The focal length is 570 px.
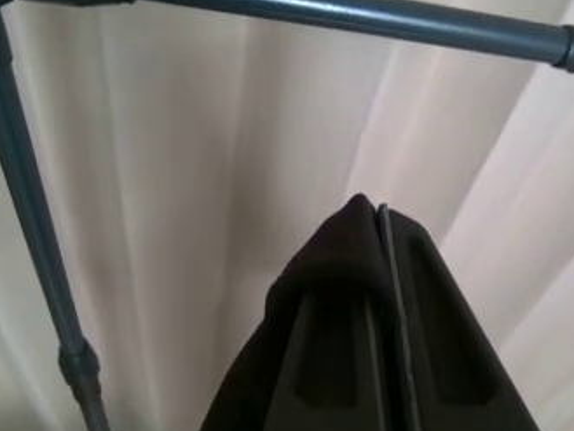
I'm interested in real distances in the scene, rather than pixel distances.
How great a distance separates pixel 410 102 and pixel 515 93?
0.102 m

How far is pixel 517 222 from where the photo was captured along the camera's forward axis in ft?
2.298

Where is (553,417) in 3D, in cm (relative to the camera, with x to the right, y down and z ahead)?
(57.6, 43.6, 115.5)

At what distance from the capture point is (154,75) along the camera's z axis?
1.804 ft

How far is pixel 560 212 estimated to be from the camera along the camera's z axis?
68.4 cm

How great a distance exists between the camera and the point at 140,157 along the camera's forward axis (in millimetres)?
601

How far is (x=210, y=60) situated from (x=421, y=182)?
0.274 m

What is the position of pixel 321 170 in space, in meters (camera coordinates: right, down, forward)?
(0.039, -0.048, 0.616)

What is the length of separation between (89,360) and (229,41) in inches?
13.19

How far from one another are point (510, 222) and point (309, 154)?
0.282 meters

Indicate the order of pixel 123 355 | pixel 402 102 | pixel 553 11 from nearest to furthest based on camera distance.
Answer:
pixel 553 11 → pixel 402 102 → pixel 123 355

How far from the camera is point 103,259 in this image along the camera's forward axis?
0.754 m

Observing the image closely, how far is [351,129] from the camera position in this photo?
1.847 ft

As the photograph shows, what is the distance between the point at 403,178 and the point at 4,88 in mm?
455

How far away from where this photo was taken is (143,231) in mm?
678

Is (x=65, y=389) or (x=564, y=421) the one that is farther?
(x=564, y=421)

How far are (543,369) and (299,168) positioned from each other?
0.667m

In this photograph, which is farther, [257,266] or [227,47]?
[257,266]

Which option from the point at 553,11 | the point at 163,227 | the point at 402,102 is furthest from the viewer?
the point at 163,227

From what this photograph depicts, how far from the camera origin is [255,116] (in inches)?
24.87

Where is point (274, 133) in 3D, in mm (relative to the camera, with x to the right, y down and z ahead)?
(-11, -87, 624)

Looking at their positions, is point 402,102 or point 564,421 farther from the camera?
point 564,421

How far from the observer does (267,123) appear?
0.625m
